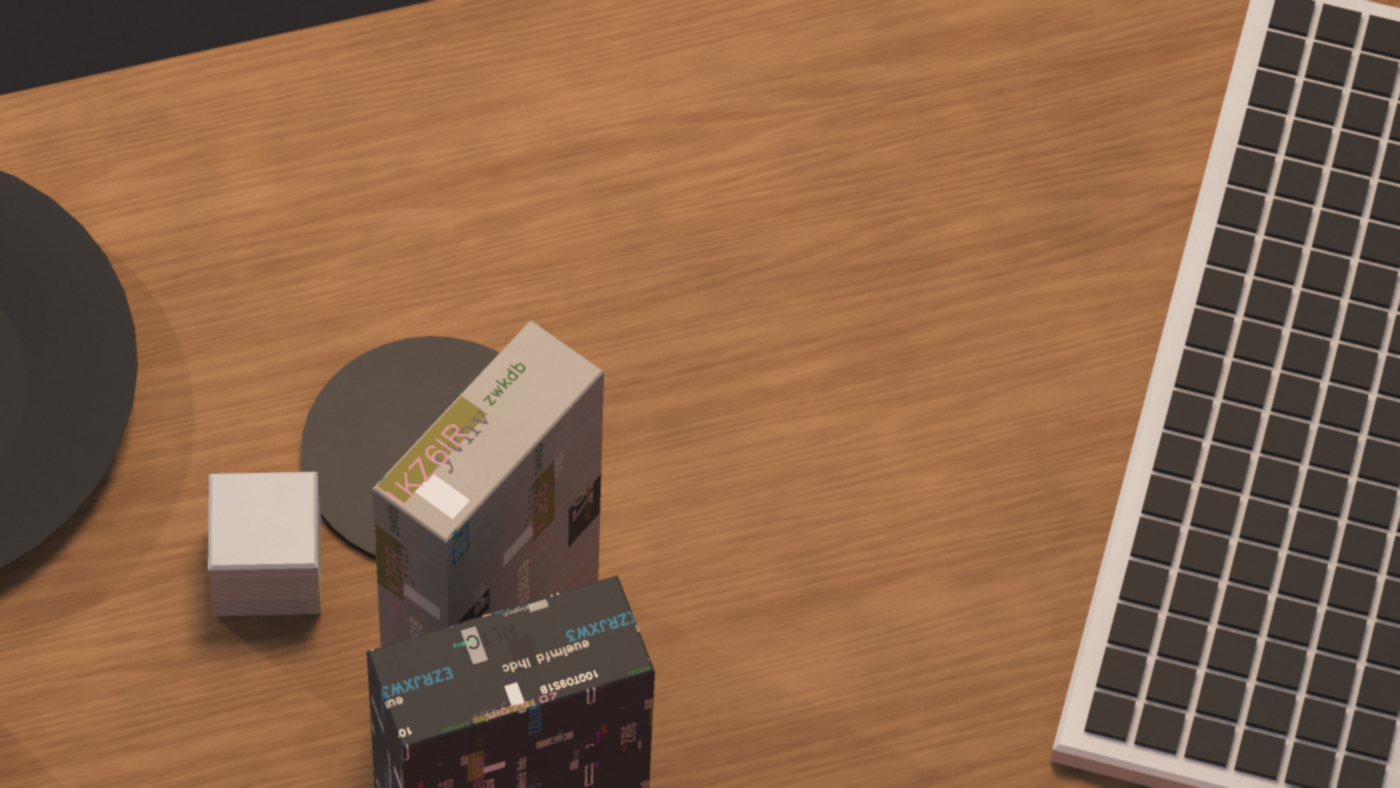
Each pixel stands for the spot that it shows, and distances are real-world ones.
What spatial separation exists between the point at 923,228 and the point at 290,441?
26.4 centimetres

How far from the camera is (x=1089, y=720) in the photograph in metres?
1.948

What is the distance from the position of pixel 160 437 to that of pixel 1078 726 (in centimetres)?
36.8

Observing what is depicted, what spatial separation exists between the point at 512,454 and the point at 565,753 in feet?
0.344

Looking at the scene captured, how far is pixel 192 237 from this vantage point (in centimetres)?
205.7

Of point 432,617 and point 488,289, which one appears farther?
point 488,289

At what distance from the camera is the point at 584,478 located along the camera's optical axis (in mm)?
1890

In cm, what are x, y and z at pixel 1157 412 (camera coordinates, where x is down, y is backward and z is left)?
(0.7, -201.5, -17.5)

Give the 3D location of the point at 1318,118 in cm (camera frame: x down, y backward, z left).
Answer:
(-10.9, -207.9, -24.4)

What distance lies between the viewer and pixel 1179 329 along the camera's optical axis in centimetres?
203.4

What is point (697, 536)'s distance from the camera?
1999 millimetres

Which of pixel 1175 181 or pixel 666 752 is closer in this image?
pixel 666 752

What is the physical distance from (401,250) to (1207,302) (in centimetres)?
31.4

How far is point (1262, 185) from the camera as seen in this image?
6.768ft

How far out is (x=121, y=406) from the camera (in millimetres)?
2000

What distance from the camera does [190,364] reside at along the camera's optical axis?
6.658 feet

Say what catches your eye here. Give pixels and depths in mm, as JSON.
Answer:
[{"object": "keyboard", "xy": [1267, 445], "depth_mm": 2006}]
